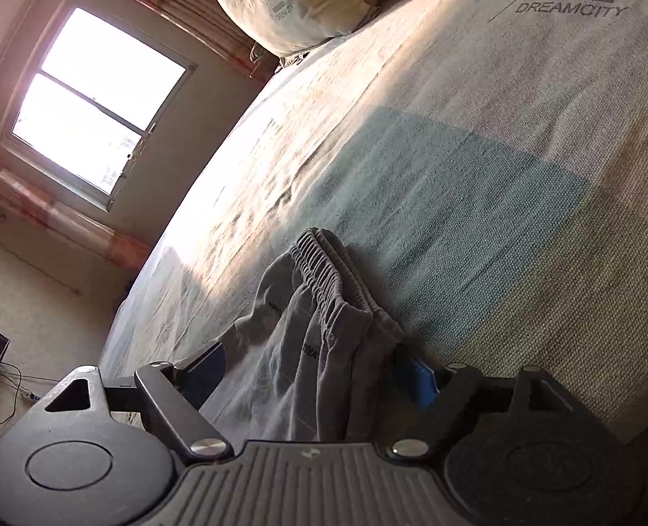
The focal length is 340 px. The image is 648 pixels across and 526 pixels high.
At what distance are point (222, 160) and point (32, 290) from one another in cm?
231.9

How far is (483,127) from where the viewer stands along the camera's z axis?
168 millimetres

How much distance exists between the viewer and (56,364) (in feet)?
5.848

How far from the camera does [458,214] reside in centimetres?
15.8

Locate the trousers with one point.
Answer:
(304,367)

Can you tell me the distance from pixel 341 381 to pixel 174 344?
1.322 ft

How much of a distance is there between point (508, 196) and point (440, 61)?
6.98 inches

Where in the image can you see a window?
(92, 105)

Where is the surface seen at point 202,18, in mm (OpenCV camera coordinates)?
(-812, -1692, 1799)

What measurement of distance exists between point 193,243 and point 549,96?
67.6 centimetres

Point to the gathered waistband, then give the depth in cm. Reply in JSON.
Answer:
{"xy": [332, 275], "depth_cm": 16.3}

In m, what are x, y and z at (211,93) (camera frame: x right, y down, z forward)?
(-0.827, -1.266, 2.224)

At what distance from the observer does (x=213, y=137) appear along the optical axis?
238.6 centimetres

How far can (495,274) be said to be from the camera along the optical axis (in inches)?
5.01

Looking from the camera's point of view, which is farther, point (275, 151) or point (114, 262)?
point (114, 262)

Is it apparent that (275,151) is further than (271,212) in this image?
Yes

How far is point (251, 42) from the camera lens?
78.67 inches

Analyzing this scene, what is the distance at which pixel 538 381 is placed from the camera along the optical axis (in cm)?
7.4

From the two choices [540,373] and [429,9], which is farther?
[429,9]

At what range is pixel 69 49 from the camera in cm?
175.8
